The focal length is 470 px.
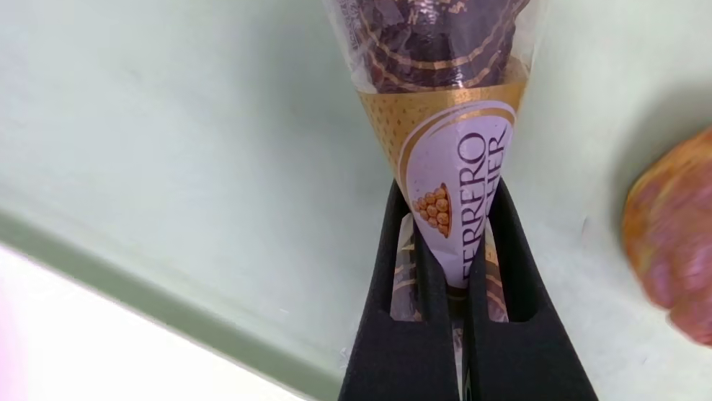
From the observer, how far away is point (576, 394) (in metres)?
0.07

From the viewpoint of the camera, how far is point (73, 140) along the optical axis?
0.20 meters

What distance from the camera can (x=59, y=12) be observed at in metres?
0.19

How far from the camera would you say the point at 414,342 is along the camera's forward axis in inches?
3.01

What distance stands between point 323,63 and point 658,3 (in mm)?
121

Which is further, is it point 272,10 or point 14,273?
point 14,273

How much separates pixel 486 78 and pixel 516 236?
0.119 ft

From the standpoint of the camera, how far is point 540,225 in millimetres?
176

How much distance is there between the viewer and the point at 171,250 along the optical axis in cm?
20.5

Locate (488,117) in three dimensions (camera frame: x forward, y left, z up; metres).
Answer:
(0.071, -0.021, 0.013)

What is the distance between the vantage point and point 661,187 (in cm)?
14.3

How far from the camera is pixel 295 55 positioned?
177 mm

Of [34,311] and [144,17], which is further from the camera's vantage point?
[34,311]

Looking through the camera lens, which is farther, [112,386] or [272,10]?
[112,386]

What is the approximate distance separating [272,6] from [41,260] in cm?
14.4

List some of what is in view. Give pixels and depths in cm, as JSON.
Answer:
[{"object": "snack", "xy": [441, 40], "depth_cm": 6.5}]

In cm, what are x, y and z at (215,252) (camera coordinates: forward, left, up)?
(20.2, 5.8, -2.2)

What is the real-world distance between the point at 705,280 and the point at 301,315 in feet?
0.48
